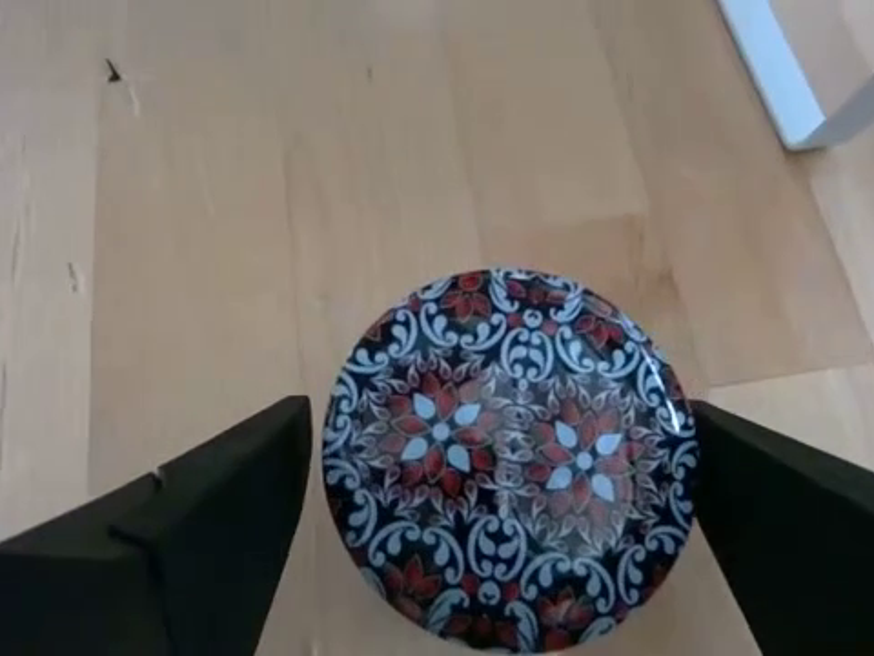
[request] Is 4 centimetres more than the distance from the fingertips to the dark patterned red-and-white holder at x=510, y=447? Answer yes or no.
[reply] Yes.
